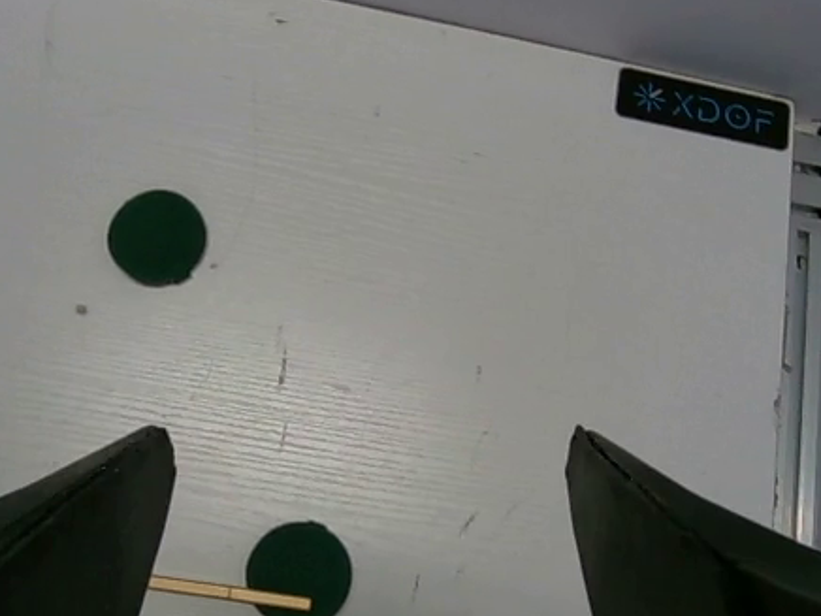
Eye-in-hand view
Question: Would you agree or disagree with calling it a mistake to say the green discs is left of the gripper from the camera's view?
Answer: disagree

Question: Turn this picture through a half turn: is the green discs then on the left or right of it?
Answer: right

